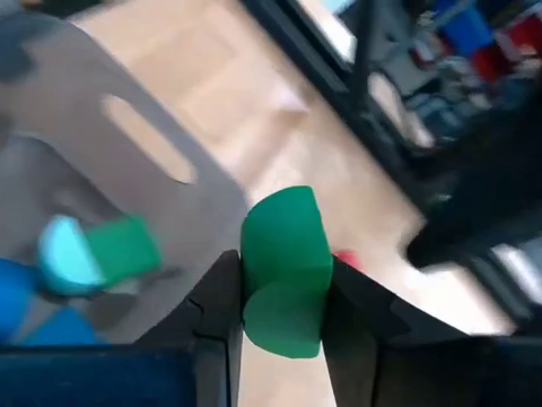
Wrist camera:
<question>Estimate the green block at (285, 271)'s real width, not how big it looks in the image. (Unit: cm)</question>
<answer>Roughly 2.1 centimeters</answer>
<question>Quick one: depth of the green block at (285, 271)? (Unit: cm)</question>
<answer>Roughly 8.1 centimeters</answer>
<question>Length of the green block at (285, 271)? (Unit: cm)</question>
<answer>Roughly 4.5 centimeters</answer>
